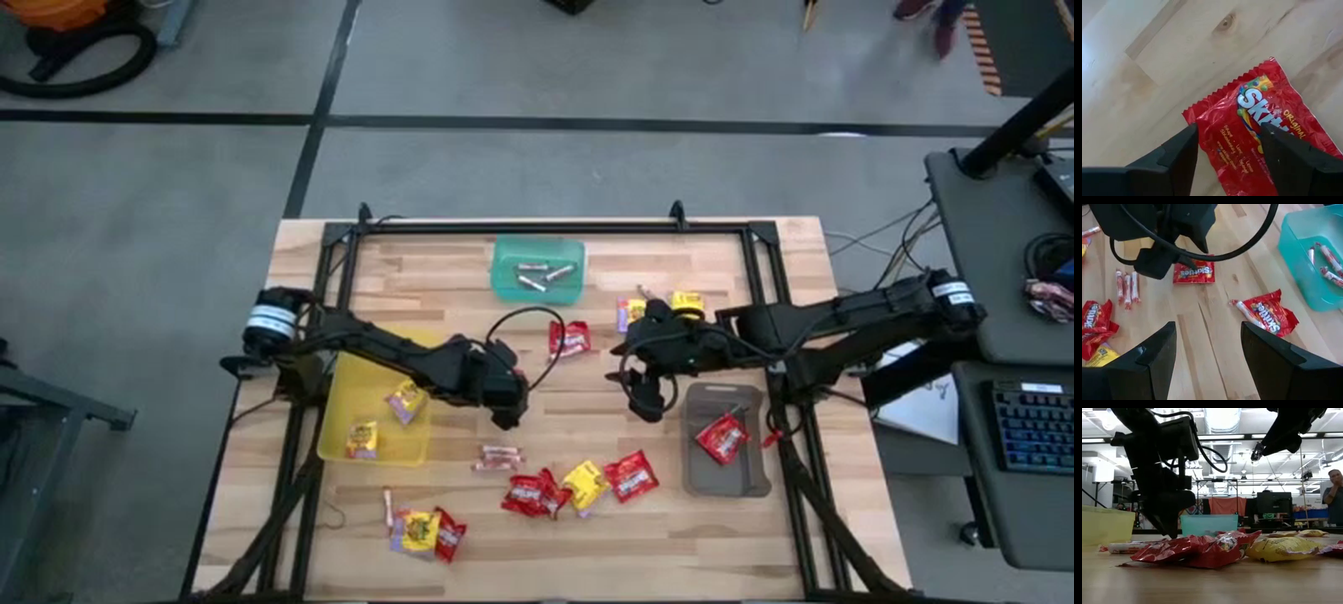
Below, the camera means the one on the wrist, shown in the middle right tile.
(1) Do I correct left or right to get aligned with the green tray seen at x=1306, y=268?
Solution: The answer is right.
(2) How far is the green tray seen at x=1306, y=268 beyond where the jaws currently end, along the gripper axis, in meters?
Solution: 0.194 m in the pointing direction.
